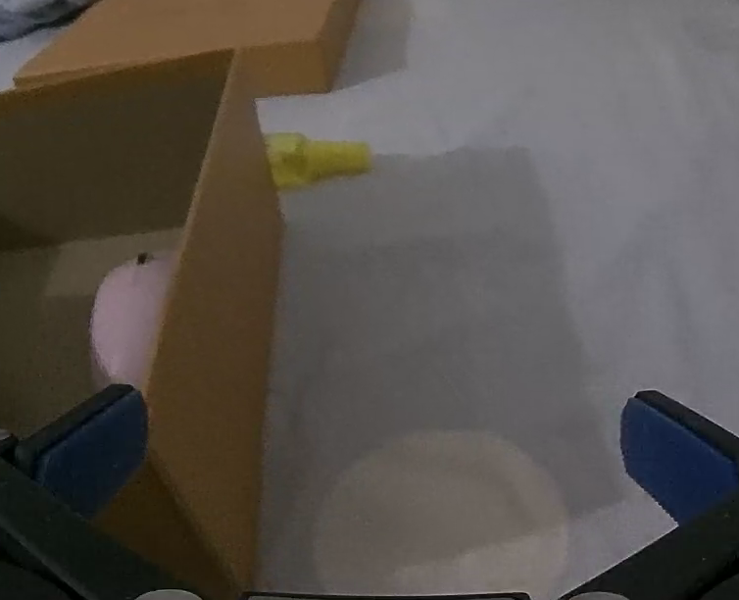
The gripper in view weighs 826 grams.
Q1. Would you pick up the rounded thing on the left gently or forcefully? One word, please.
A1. Gently

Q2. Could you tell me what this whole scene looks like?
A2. A gripper with two blue-padded fingers is hovering over a pale cloth surface. On the left is an open cardboard box with a rounded pink object inside, and a yellow object pokes out from behind it. Another brown cardboard piece lies at the top, and shadows fall across the cloth.

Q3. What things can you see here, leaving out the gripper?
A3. An open cardboard box, a rounded pink object, a yellow object, another brown cardboard piece, a pale cloth and a bit of bluish-grey fabric.

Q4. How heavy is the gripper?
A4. 826 grams

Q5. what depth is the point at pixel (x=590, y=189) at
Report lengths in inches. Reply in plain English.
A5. The camera is 16.6 inches from the point at pixel (x=590, y=189).

